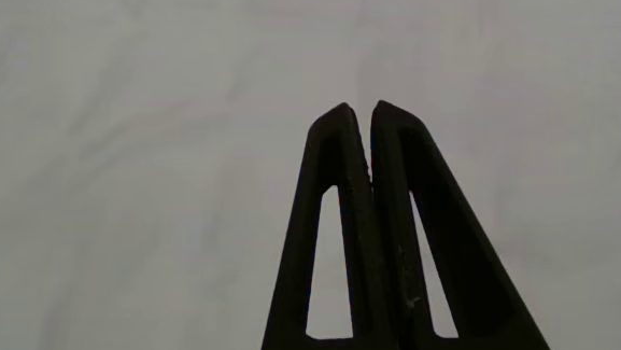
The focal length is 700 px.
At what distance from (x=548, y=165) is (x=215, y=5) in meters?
0.201

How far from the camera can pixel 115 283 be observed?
0.323 m

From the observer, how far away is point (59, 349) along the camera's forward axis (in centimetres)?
31.0

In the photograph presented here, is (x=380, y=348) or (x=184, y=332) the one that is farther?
(x=184, y=332)

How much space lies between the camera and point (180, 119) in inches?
14.27

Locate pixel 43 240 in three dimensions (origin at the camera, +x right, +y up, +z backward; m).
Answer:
(-0.127, -0.031, -0.332)

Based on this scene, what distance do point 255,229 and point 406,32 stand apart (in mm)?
141

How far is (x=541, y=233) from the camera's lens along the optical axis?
1.076 feet

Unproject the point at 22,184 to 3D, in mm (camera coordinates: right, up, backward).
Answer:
(-143, -5, -345)

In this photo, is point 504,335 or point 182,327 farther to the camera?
point 182,327

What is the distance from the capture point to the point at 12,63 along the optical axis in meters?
0.379

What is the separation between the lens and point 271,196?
34.2 cm

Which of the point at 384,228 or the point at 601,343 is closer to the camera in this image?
the point at 384,228

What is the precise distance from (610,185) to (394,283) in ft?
0.910

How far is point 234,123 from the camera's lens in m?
0.361

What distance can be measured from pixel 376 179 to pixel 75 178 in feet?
0.869

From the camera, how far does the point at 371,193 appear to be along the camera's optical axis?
0.110m

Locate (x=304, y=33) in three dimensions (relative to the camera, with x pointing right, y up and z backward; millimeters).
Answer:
(-4, 78, -388)

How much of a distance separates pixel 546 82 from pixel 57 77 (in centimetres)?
26.1

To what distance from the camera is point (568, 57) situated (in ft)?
1.234

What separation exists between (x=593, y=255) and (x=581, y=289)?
1.8 cm
